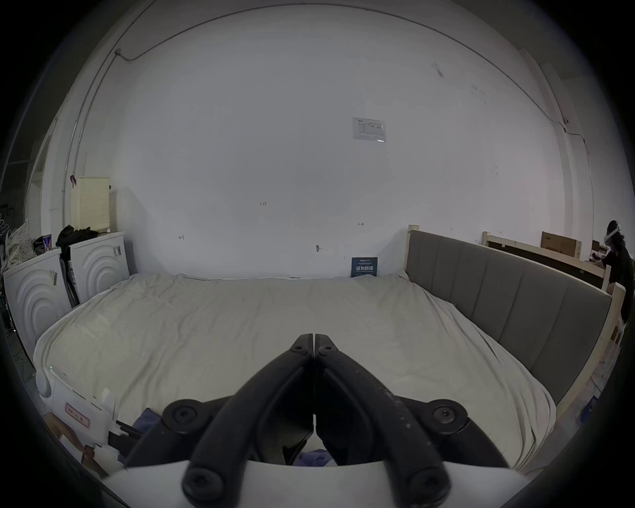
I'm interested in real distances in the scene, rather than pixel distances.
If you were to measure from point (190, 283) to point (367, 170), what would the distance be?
1.283 metres

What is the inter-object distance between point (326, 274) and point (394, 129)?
1087mm

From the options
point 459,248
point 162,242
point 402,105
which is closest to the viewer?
point 459,248

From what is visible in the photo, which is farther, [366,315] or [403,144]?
[403,144]

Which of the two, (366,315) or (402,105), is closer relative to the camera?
(366,315)

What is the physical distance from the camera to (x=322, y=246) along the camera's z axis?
1170mm

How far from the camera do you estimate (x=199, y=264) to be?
45.47 inches

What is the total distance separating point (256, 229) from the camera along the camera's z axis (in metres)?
1.129

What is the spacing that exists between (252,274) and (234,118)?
1.063m

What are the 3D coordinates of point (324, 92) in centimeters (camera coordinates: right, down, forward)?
(4.4, -107.5, 94.3)

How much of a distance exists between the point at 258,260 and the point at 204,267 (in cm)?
41.6

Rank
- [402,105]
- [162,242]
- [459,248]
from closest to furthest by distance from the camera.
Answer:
[459,248] < [402,105] < [162,242]

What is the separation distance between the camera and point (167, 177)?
39.65 inches

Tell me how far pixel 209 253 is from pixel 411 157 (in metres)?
1.517

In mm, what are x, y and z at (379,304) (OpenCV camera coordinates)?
(265, 215, 763)

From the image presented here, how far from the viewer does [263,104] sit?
94.3 cm

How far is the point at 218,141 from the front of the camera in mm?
984

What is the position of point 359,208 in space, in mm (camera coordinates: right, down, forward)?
(258, -285, 1131)

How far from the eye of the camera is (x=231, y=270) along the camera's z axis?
1172 mm

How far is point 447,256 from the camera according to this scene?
27.62 inches

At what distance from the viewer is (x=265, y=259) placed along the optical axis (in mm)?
1170

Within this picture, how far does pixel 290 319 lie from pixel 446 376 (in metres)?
0.549
